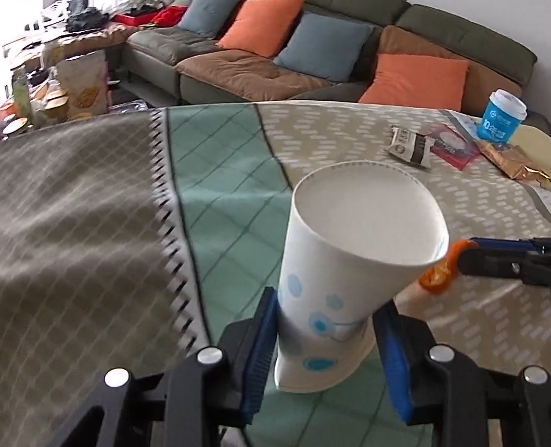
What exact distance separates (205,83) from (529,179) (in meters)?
1.316

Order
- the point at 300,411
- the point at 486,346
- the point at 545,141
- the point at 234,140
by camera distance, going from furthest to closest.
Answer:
the point at 545,141 > the point at 234,140 > the point at 486,346 > the point at 300,411

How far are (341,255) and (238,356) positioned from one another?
4.1 centimetres

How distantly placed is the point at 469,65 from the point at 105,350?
1468mm

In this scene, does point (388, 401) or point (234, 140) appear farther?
point (234, 140)

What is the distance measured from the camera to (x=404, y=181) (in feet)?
0.355

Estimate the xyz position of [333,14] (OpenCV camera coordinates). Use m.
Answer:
(0.255, -1.069, 1.372)

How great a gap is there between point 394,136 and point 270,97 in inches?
37.12

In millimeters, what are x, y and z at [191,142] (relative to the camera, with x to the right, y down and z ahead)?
(-68, -63, 243)

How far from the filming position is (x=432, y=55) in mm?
1133

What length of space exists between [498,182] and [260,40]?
1.540 m

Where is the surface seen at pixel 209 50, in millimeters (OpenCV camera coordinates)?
(-380, -898, 1497)

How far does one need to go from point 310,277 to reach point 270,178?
15.0 centimetres

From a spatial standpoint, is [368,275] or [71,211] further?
[71,211]

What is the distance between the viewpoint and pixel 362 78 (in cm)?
135.3

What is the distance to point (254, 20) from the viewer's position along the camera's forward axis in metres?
1.481

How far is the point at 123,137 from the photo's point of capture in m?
0.230

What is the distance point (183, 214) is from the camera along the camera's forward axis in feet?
0.605

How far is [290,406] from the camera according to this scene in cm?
12.2

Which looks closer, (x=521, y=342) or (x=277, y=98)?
(x=521, y=342)

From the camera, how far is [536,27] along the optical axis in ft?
3.026

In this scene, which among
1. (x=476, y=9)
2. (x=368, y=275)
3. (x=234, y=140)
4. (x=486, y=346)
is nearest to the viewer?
(x=368, y=275)

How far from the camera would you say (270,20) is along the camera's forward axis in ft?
4.721
